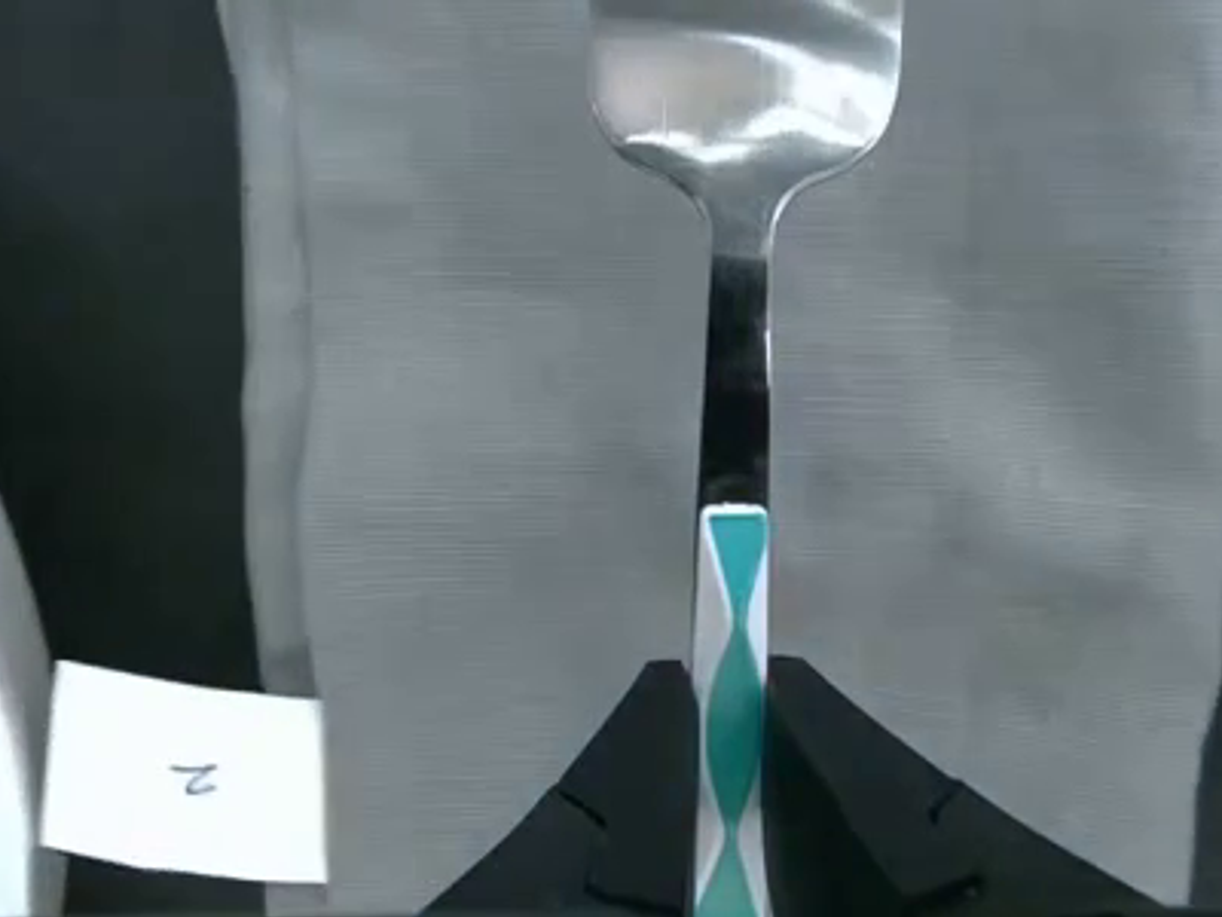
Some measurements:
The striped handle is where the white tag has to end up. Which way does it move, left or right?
right
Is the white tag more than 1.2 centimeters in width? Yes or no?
Yes
